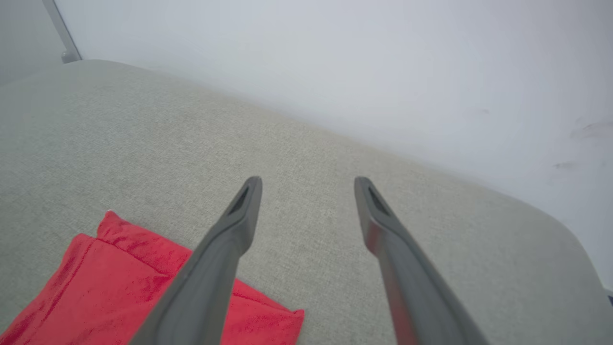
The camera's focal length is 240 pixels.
> How far apart are the surface at <225, 129> and the surface at <55, 220> in real space, point to point? (in millimeters) Number only.
242
> What's the camera's distance to the surface at <55, 220>? (in millimeters) Number only.
249
> Is the surface at <396, 193> nearer to the camera than the surface at <368, 23>, or the other way round?
surface at <396, 193>
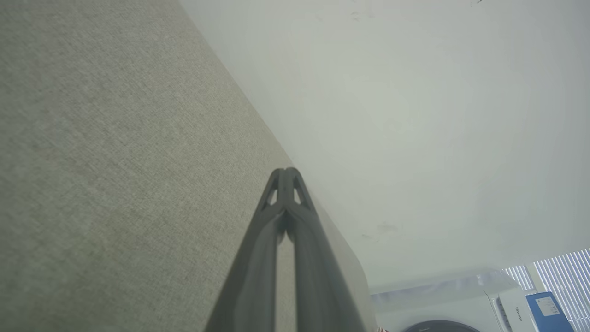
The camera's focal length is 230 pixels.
> How far apart are the surface at <350, 230> and the surface at <436, 260> in real space, point to point? (in millimeters) Number only.
441
> What's the camera's distance to the surface at <331, 186>? (in millimeters) Number only.
775
> Is the surface at <350, 230> nearer to the camera than the surface at <475, 24>, or the other way round?
surface at <475, 24>
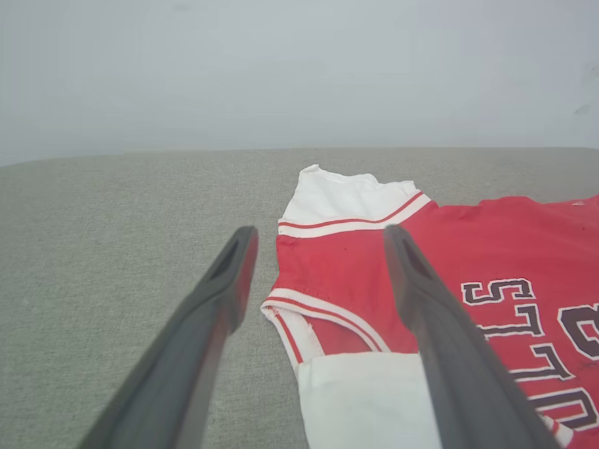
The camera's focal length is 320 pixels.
> How far apart are the surface at <18, 85> and the surface at <73, 338> in real space, point to point? (in millimeters) Number only.
525
> What's the camera's distance to the surface at <538, 276>? (in millimeters) Number only.
273
> Is the surface at <276, 252> nearer to the camera than the surface at <10, 177>, or the other way round?
surface at <276, 252>
